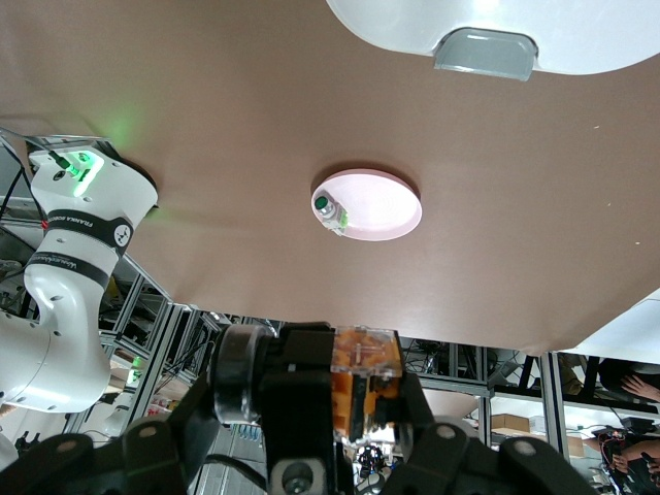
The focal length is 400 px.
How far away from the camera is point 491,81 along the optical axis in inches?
17.43

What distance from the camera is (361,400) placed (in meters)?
0.134

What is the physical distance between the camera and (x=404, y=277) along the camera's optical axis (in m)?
0.879

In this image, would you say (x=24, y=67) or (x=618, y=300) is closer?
(x=24, y=67)

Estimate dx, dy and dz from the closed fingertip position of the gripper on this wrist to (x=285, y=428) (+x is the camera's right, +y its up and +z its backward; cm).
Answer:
(-0.5, 0.5, 3.4)

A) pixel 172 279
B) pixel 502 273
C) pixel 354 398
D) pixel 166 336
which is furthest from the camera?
pixel 166 336

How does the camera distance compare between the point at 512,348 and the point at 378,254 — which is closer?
the point at 378,254

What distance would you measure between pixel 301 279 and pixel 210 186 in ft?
1.174

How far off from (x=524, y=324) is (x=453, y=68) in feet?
2.889

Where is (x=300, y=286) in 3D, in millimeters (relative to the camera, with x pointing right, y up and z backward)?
(-82, -86, -1003)

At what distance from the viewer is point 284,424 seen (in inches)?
5.12

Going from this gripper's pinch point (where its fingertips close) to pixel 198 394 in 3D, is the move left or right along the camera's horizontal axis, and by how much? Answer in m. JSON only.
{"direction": "left", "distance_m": 0.036}

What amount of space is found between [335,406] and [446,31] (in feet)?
0.781

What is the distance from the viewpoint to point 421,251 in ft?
2.540

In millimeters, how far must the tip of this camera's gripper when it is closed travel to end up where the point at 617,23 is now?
274

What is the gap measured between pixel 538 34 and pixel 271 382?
25.8 centimetres

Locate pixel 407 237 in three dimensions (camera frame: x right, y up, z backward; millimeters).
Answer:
(138, 26, -741)

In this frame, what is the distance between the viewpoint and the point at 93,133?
2.037ft

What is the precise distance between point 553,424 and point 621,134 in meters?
0.871

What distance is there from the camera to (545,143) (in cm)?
50.6

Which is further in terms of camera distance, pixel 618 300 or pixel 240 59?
pixel 618 300

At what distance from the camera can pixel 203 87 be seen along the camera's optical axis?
1.671ft

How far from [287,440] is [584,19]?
278mm

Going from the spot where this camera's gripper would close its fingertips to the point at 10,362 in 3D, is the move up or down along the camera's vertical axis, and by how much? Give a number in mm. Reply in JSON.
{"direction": "down", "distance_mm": 78}

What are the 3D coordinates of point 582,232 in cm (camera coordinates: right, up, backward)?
(40.7, 3.2, -64.8)

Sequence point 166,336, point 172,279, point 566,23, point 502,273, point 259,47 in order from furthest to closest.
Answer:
point 166,336
point 172,279
point 502,273
point 259,47
point 566,23

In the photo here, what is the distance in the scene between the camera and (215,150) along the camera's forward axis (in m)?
0.610
